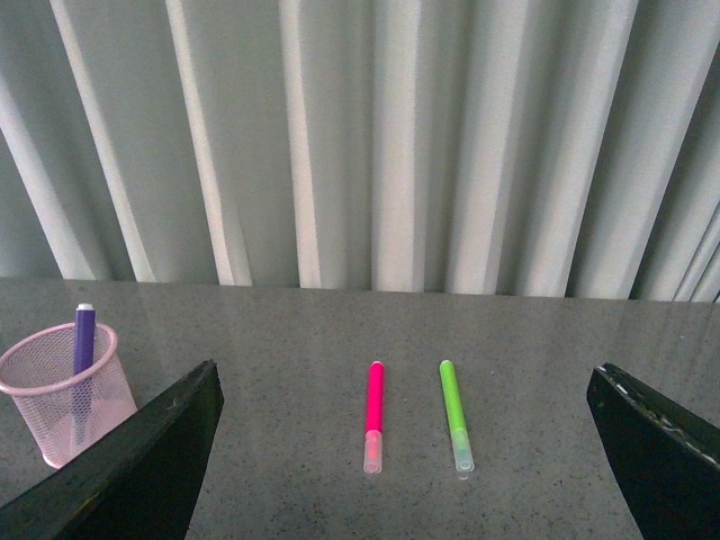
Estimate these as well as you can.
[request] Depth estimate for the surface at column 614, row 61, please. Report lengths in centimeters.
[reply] Looks like 47.1 centimeters.
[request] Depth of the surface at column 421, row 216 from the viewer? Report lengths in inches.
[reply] About 23.4 inches from the camera.
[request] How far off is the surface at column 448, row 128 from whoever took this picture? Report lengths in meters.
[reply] I'd say 0.576 meters.
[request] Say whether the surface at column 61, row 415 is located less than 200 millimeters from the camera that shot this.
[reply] No.
